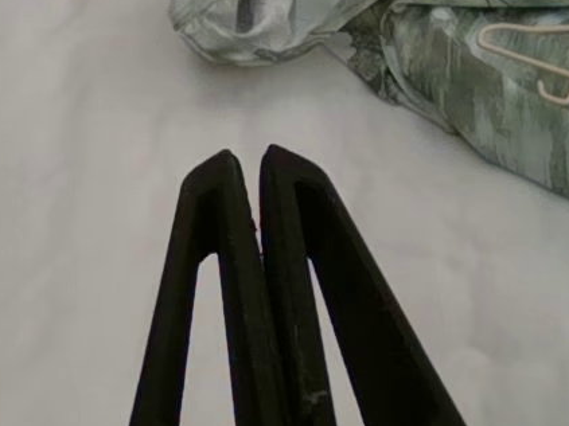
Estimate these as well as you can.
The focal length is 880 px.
**distance from camera to point [354, 51]? A rough figure will do.**
60 centimetres

**How much more distant from the viewpoint is point [61, 133] than point [501, 407]? A rough figure will do.**
8 centimetres

**quick check: point [472, 323] or point [210, 67] closer to cam?**
point [472, 323]

